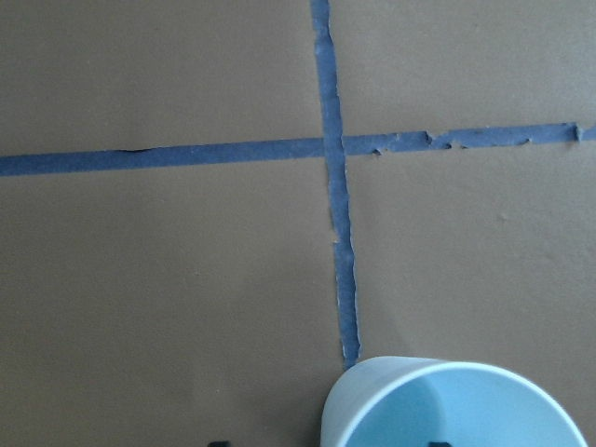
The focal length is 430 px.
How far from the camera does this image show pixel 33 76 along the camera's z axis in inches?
8.32

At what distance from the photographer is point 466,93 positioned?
0.22m

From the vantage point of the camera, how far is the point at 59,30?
21.5cm

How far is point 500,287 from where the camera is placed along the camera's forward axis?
0.680 feet

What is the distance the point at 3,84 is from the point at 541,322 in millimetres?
284

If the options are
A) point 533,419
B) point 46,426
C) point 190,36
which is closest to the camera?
point 533,419

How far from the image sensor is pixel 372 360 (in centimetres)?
19.1

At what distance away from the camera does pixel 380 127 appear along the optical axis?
216 millimetres

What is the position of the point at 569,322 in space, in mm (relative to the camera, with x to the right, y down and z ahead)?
(130, 46, 206)

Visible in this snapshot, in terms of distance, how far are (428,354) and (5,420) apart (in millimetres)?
191

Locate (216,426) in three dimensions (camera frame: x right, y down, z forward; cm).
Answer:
(-3.6, 8.9, 19.2)

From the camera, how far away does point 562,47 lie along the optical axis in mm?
227

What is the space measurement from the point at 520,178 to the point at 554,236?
0.107 ft

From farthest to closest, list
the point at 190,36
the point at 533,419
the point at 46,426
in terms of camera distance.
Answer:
the point at 190,36 → the point at 46,426 → the point at 533,419

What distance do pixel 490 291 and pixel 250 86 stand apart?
6.06 inches

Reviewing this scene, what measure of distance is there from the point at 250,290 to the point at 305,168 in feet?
0.21

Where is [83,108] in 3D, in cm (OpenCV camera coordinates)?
(-10.5, -5.7, 21.0)

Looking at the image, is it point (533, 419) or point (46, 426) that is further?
point (46, 426)

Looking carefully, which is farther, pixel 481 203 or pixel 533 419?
pixel 481 203

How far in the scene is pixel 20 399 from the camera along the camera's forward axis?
0.19m

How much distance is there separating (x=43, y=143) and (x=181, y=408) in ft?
0.46

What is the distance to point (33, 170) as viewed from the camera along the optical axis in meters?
0.20

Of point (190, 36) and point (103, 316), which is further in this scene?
point (190, 36)
